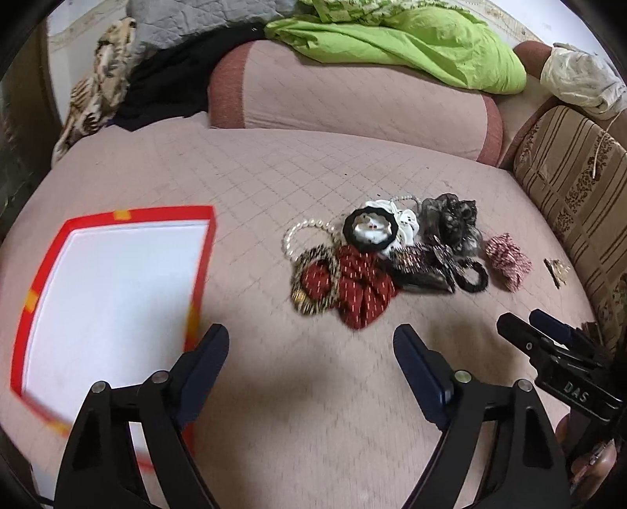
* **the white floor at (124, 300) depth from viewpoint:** 0.191 metres.
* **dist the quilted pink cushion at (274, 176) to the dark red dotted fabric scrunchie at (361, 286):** 0.218 metres.
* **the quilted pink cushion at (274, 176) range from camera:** 0.340 metres.
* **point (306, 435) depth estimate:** 0.151 metres.
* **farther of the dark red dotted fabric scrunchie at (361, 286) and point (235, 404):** The dark red dotted fabric scrunchie at (361, 286).
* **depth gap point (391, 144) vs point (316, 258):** 0.231 metres.
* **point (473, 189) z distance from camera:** 0.395 metres.
